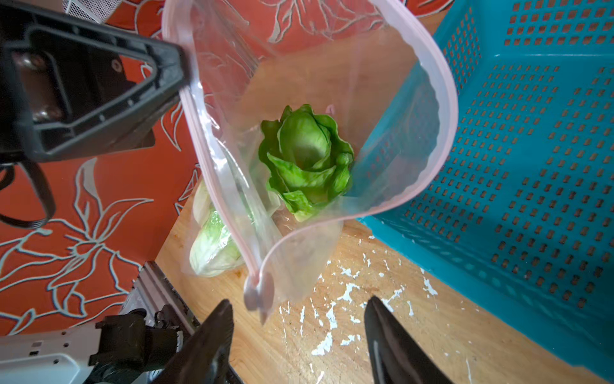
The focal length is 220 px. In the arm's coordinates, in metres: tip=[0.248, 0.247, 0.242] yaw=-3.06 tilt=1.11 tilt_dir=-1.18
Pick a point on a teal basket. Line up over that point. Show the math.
Teal basket: pixel (508, 226)
Where the gripper would land: (401, 324)
Gap right in the image ≈ 0.135 m
Gap up in the image ≈ 0.087 m
Image right, in the arm's axes = (cos(yaw), sin(yaw)) = (cos(-3.06), sin(-3.06)) = (-0.997, -0.082)
Image up, in the arm's axes = (-sin(yaw), cos(yaw)) = (0.082, -0.997)
Move = gap right × image right + gap up × image up = 0.135 × (-0.997, -0.082) + 0.087 × (0.082, -0.997) = (-0.127, -0.098) m
Target = tip + move = (0.248, 0.247) + (-0.127, -0.098) = (0.121, 0.149) m
Distance to move = √((-0.127)² + (-0.098)²) = 0.160 m
Lined up before moving (within 0.02 m)? 0.160 ≥ 0.02, so no
